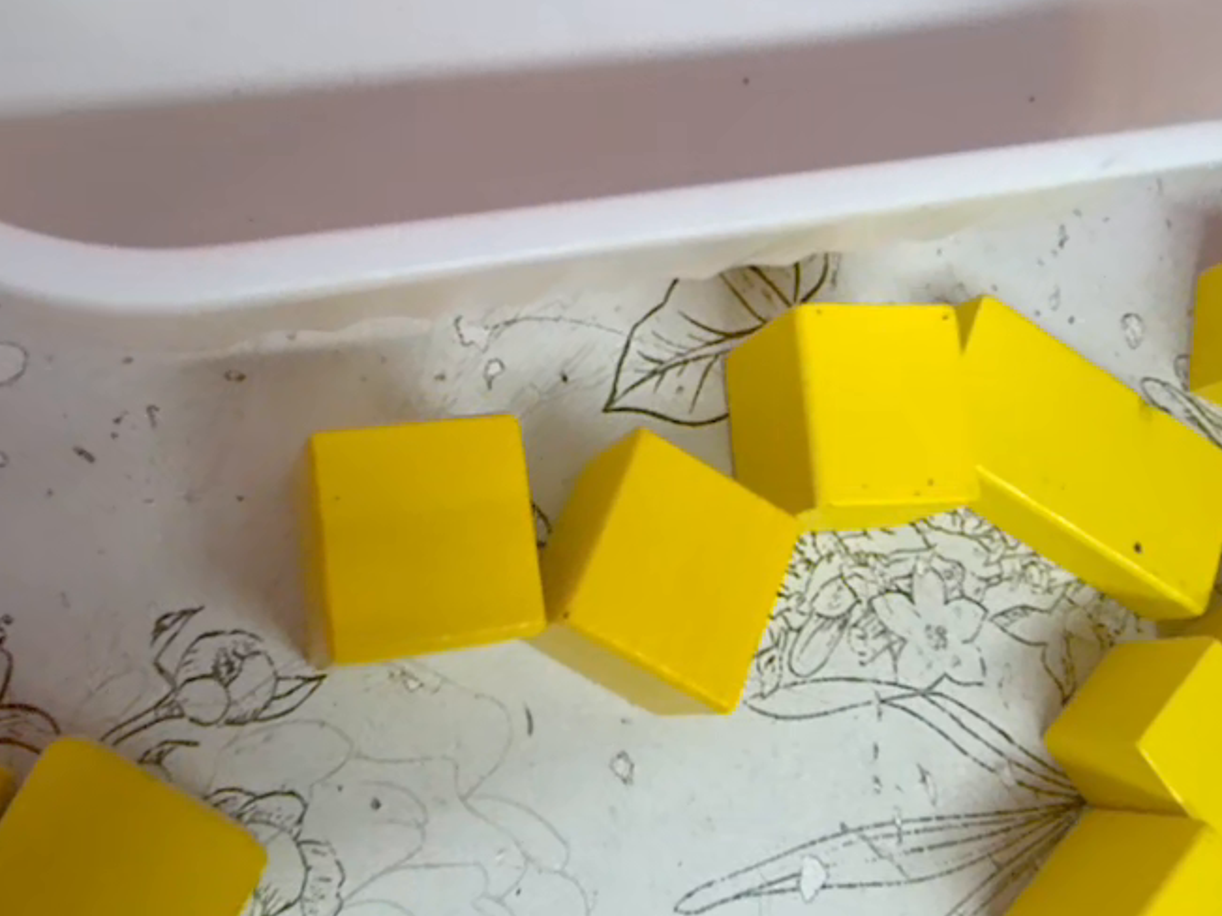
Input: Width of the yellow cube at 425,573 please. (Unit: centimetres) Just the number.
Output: 3.0
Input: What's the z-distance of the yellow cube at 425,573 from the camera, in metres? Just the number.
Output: 0.170
